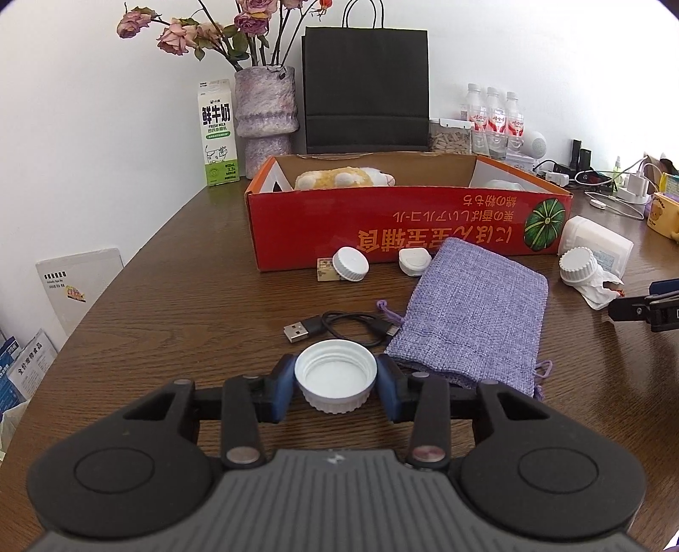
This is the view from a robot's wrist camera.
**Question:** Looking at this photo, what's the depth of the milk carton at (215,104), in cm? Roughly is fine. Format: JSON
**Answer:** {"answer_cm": 54}

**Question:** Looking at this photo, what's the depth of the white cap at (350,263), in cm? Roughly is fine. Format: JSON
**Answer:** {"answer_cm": 25}

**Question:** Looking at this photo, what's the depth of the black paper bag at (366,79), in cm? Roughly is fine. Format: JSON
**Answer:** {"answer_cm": 54}

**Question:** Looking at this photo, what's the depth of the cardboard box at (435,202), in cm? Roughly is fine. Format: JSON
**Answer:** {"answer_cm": 25}

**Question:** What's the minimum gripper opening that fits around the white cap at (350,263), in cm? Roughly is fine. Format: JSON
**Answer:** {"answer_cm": 3}

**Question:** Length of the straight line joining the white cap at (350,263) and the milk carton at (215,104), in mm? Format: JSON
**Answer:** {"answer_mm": 528}

